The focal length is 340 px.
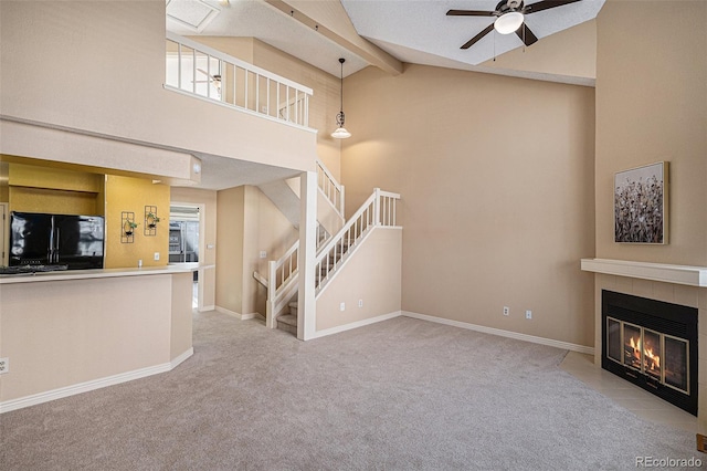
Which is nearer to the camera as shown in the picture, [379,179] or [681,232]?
[681,232]

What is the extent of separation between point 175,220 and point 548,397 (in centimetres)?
1096

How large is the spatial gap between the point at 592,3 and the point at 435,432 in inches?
185

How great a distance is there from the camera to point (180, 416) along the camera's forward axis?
9.04 ft

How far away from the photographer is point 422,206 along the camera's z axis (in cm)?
623

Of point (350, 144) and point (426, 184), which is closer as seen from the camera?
point (426, 184)

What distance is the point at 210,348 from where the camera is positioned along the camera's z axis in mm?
4449

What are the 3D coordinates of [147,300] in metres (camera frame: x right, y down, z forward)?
(-2.22, 0.69, 3.61)

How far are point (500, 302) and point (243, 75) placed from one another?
19.3 feet

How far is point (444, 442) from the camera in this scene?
243 centimetres

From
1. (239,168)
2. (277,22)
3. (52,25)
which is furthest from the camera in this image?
(277,22)

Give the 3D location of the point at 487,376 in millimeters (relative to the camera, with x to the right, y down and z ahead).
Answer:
(1458, 1530, 3646)

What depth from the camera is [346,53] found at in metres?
6.78

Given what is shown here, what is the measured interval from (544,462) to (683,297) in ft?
6.84

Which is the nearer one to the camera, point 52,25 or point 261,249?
point 52,25

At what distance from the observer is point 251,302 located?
628 cm

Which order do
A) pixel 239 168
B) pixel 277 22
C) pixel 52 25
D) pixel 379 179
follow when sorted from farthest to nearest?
pixel 379 179, pixel 277 22, pixel 239 168, pixel 52 25

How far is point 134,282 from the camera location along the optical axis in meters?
3.52

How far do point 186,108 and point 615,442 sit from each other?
4806 mm

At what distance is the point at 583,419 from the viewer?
109 inches

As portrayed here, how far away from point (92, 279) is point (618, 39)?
19.8 feet

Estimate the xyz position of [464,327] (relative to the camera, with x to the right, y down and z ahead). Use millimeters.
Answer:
(1849, 1536, 5590)

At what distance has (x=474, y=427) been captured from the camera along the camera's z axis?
2.63 m
